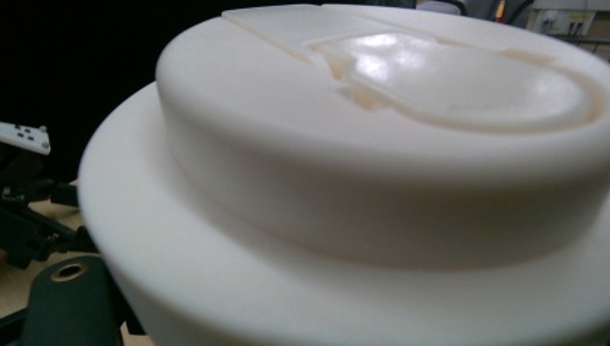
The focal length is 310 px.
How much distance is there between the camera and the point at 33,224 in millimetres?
255

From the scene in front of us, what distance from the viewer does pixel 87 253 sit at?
28.2 cm

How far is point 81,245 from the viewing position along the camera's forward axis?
27.5 cm

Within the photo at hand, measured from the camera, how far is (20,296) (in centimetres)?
27.5
